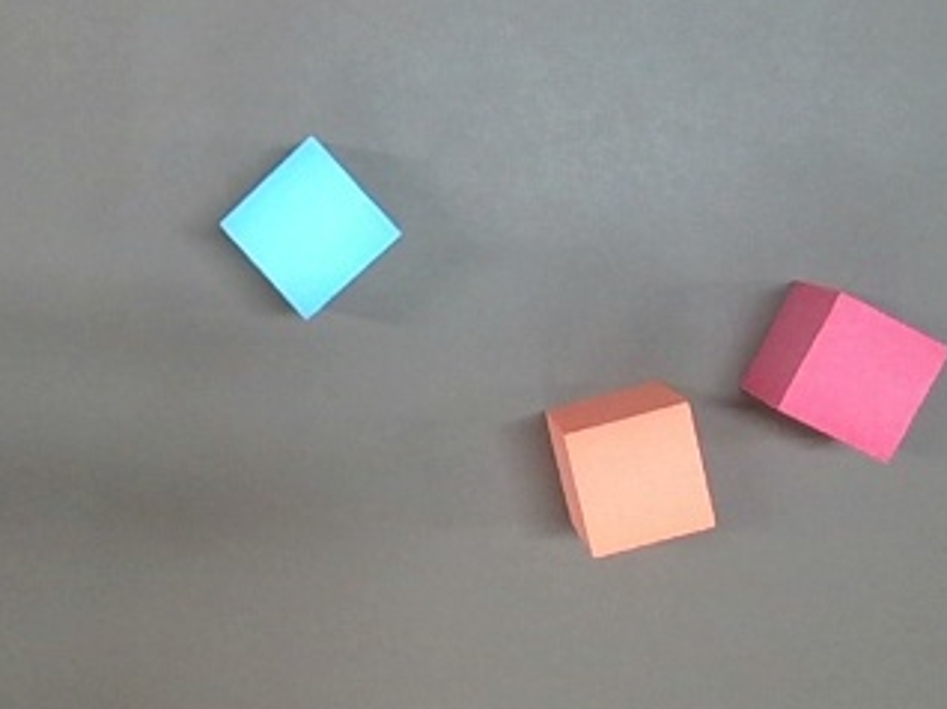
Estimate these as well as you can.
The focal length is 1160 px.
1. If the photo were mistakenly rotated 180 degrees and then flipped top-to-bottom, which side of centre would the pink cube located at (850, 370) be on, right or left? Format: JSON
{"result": "left"}
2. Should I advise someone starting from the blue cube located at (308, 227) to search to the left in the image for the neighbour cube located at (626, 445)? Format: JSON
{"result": "no"}
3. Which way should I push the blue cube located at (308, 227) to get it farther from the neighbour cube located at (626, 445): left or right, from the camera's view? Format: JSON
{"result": "left"}
